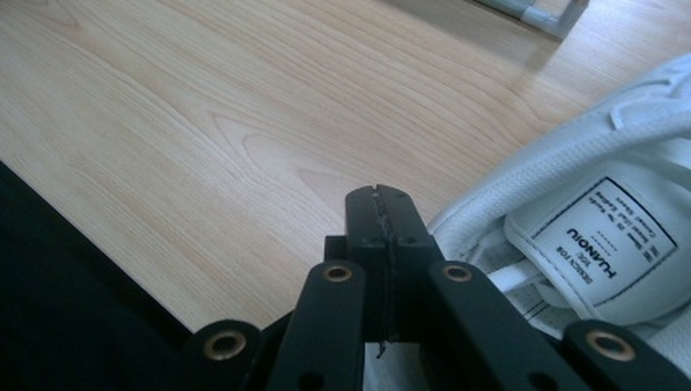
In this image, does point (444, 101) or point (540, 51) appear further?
point (540, 51)

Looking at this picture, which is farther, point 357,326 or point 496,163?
point 496,163

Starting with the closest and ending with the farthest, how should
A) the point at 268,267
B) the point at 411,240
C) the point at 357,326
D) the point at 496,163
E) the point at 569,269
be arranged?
the point at 357,326
the point at 411,240
the point at 569,269
the point at 268,267
the point at 496,163

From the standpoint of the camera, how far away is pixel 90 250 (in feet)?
0.631

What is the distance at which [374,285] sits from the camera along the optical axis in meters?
0.080

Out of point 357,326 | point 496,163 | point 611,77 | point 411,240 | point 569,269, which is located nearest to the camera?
point 357,326

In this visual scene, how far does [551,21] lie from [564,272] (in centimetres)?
20.6

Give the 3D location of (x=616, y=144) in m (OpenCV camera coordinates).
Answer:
(0.092, -0.017, 0.118)

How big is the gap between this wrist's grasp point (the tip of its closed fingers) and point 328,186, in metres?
0.098

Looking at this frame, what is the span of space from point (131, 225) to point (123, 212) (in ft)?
0.033

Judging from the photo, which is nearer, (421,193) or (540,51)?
(421,193)

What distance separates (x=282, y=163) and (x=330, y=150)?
30mm

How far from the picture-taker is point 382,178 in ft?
0.692

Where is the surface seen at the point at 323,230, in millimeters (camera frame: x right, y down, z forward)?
(-12, 20, 196)

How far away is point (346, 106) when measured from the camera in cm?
23.3

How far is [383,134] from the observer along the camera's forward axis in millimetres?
224

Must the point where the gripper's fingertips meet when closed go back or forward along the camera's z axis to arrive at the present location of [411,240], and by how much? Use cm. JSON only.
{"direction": "back", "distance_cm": 3.0}

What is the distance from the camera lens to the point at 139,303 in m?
0.180

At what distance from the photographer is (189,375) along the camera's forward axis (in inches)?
1.98

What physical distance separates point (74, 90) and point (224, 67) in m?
0.100

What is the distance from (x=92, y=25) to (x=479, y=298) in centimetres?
32.8

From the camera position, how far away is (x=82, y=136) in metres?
0.221

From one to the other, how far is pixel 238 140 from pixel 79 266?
110 mm

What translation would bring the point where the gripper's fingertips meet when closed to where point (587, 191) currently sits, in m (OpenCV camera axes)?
(0.088, -0.008, 0.029)

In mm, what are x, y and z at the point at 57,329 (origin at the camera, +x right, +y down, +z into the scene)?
(-144, 68, 177)

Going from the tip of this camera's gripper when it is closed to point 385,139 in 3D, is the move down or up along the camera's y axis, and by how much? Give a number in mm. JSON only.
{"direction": "up", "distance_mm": 41}

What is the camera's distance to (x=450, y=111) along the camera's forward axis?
23.2 centimetres
